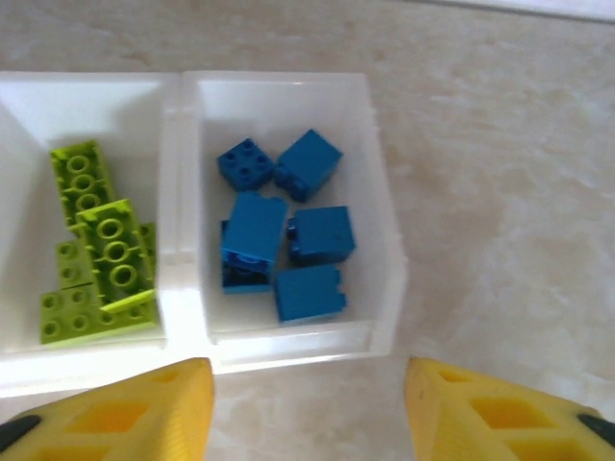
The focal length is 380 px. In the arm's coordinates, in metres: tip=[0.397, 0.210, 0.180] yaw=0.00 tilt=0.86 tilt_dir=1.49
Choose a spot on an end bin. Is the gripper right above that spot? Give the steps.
End bin: at (289, 344)
Where the gripper would land: (284, 389)
Error right in the picture ≈ 0.002 m
Error up in the picture ≈ 0.024 m
Picture right, in the arm's axes = (cos(yaw), sin(yaw)) = (cos(0.00), sin(0.00)) = (1.000, 0.000)
Picture up, in the arm's axes = (-sin(yaw), cos(yaw)) = (0.000, 1.000)
Move = error right · picture right + error up · picture up = 0.002 · (1.000, 0.000) + 0.024 · (0.000, 1.000) = (0.002, 0.024) m
Target = tip + move = (0.397, 0.210) + (0.002, 0.024) = (0.399, 0.234) m
Length of the move = √(0.002² + 0.024²) = 0.024 m
Lined up (within 0.02 m)? 0.024 ≥ 0.02, so no
